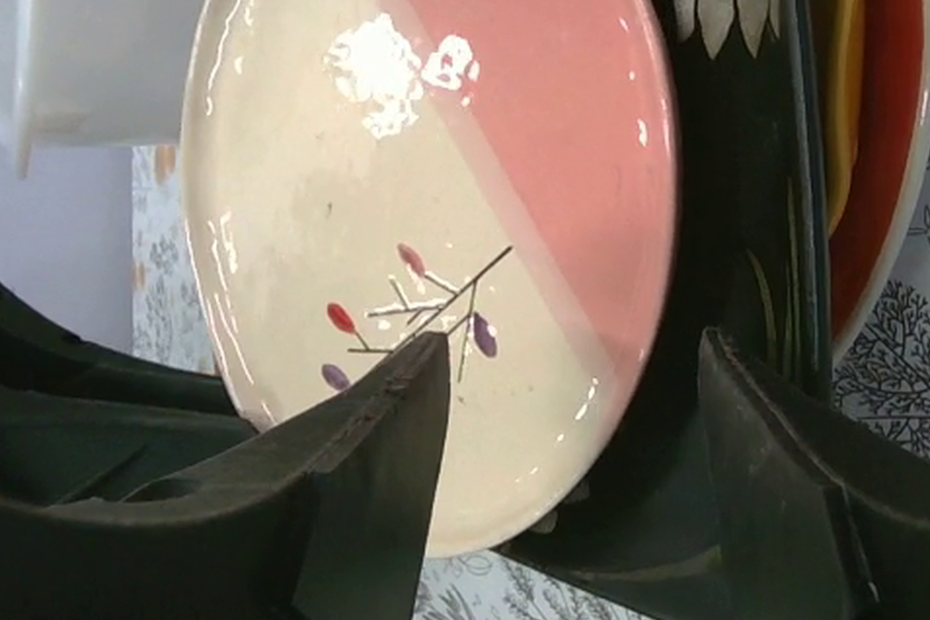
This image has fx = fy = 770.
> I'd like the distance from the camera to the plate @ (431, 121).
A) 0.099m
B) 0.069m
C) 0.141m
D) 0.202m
D
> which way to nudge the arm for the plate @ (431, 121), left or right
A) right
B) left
B
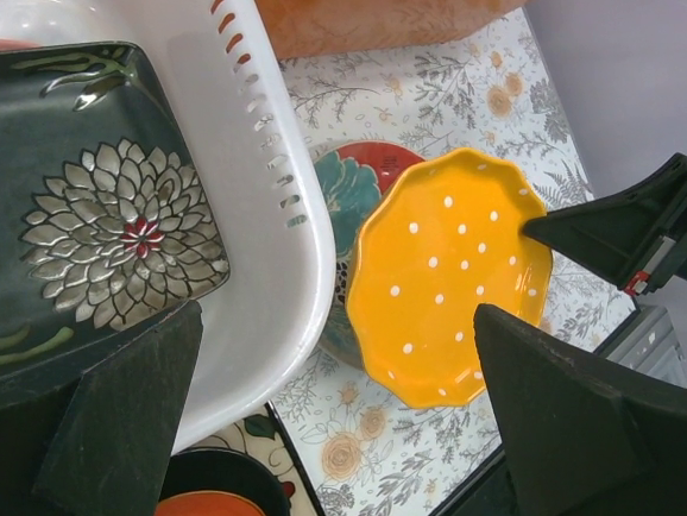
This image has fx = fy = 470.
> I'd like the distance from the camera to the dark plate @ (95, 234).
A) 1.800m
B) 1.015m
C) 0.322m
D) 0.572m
C
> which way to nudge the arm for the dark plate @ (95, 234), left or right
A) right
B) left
B
